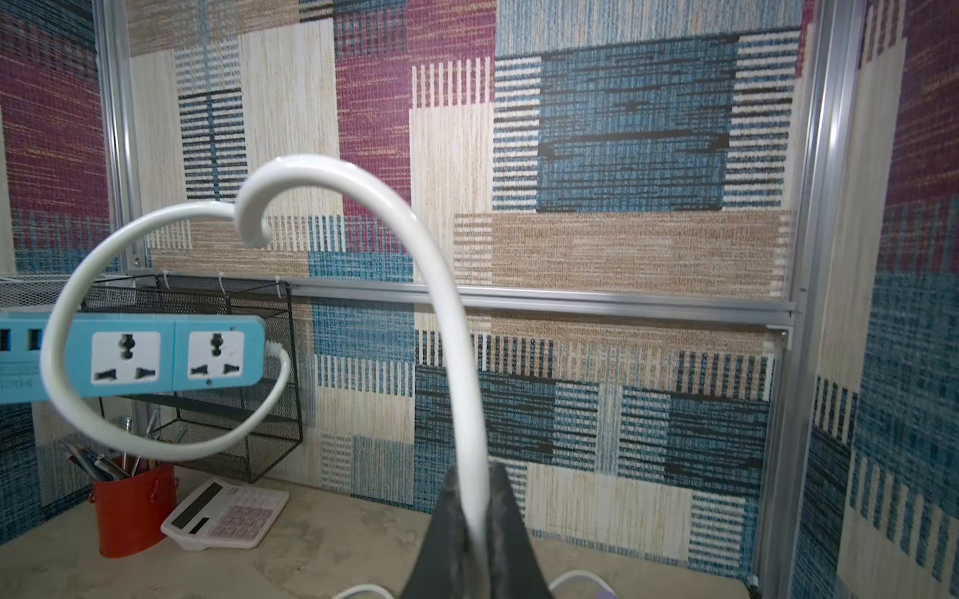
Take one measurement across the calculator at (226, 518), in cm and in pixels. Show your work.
Actual size ≈ 15.4 cm
Opposite edges: (174, 508), (270, 527)
Apparent size = √((270 − 174)² + (527 − 508)²) = 98 px
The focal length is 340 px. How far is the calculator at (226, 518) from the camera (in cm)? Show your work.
Depth = focal length × actual size / apparent size = 340 × 15.4 / 98 = 53.4 cm
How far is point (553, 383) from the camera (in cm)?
55.7
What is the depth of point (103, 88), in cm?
67.5
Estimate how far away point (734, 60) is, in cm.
43.6
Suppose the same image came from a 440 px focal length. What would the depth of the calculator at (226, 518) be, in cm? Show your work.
Depth = focal length × actual size / apparent size = 440 × 15.4 / 98 = 69.1 cm
